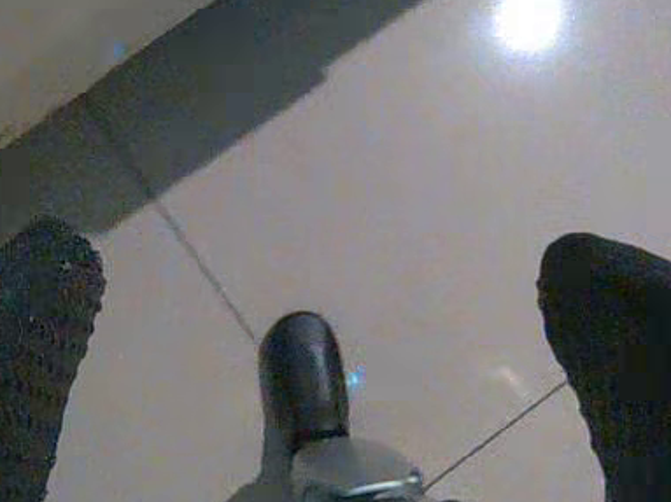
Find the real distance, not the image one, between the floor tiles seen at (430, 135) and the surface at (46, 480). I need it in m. Roughly 0.628m
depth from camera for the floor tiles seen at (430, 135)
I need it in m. Roughly 0.687m
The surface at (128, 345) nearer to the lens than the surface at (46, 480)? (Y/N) N
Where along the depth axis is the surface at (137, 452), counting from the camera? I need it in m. Roughly 0.647m
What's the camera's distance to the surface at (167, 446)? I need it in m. Roughly 0.650m
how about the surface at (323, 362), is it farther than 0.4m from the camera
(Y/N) Y
